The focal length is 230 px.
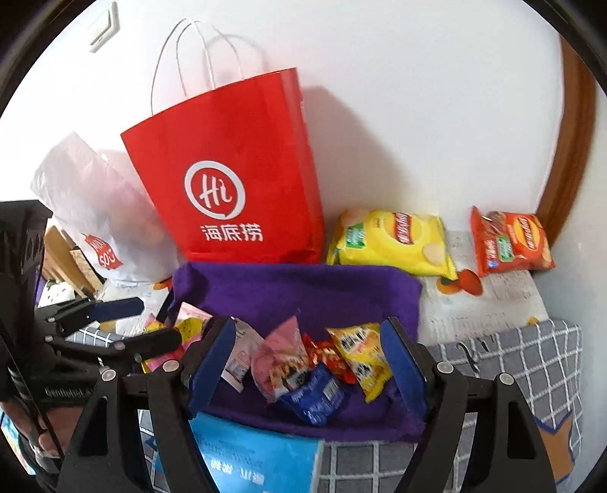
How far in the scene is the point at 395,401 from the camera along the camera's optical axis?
0.18 m

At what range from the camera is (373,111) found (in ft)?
0.85

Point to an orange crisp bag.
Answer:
(510, 242)

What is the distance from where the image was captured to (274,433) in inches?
6.17

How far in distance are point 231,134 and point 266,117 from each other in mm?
42

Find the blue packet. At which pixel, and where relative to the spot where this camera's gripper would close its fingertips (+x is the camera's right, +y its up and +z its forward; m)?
(314, 394), offset (0.005, -0.090, 0.060)

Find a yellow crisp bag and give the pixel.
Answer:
(394, 242)

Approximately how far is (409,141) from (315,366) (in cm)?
31.4

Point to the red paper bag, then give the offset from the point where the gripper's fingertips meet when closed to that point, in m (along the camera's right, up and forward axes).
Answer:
(231, 189), offset (-0.088, 0.114, 0.121)

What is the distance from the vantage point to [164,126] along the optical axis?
194 mm

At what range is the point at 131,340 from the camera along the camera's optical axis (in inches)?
4.12

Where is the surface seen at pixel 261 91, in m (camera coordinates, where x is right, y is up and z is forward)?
(-0.040, 0.144, 0.163)

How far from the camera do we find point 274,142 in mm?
201

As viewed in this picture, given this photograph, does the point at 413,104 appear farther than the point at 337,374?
Yes

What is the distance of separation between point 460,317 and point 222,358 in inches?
11.59

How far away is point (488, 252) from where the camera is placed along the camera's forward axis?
28.7 centimetres

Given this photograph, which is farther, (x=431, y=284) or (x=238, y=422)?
(x=431, y=284)

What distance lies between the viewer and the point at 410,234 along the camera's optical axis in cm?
31.7

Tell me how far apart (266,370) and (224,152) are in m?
0.22

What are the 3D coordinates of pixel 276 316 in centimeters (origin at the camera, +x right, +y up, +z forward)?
(-4.1, -7.7, 29.9)

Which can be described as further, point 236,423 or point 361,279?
point 361,279
